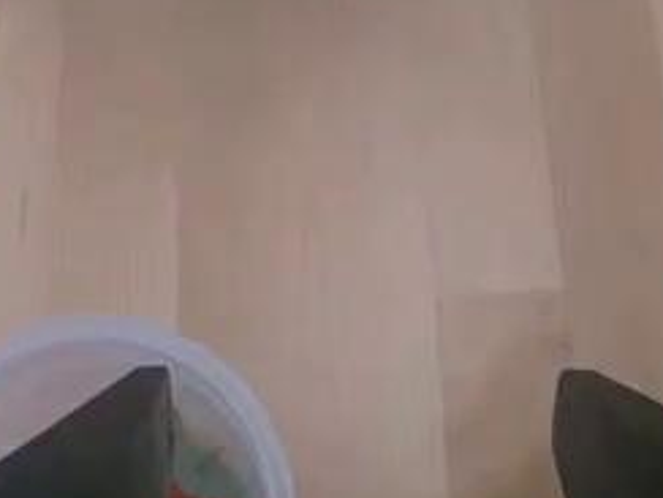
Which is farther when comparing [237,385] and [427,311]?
[427,311]

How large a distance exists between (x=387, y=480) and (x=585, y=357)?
8.3 centimetres

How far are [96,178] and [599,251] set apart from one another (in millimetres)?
188

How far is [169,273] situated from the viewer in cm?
32.0

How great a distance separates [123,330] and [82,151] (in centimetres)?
12.4

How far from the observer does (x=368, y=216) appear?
33.1 centimetres

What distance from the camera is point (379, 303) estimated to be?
0.320 meters

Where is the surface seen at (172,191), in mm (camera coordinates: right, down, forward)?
(-60, -21, 330)

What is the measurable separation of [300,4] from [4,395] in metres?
0.199

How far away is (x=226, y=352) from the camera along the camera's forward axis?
31.2cm

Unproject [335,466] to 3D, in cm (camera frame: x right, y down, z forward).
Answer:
(0.1, 7.4, 30.1)

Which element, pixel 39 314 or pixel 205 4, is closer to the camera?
pixel 39 314

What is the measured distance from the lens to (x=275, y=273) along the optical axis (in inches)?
12.69

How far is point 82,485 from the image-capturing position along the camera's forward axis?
0.070m

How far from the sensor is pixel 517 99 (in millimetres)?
349

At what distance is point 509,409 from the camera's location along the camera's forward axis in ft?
1.019

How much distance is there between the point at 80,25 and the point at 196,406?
177mm

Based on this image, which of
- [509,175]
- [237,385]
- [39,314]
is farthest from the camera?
[509,175]

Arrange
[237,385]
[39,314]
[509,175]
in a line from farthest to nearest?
[509,175], [39,314], [237,385]

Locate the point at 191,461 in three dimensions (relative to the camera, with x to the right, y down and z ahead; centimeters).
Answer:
(-4.6, 6.9, 28.4)

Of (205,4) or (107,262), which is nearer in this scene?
(107,262)

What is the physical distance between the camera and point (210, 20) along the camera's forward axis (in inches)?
13.94
